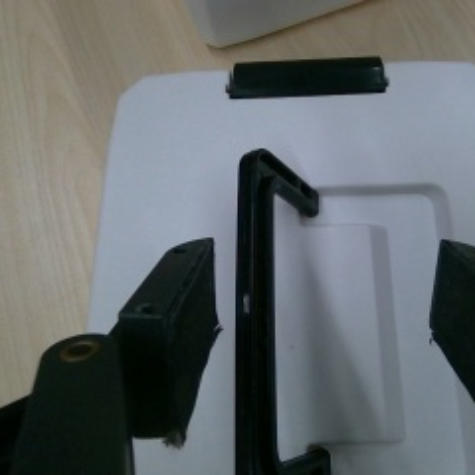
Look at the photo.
Q1. Would the black carry handle at (258, 317) take up more of the picture if it were relocated to the black end latch's position?
A1. no

Q2. If the photo were a map with north at the top, would the black end latch be south of the black carry handle at (258, 317)?
A2. no

Q3. In pixel coordinates where y counts downward from the top row, which of the raised handle at (258, 347) or the black end latch has the larger y value?
A3. the raised handle

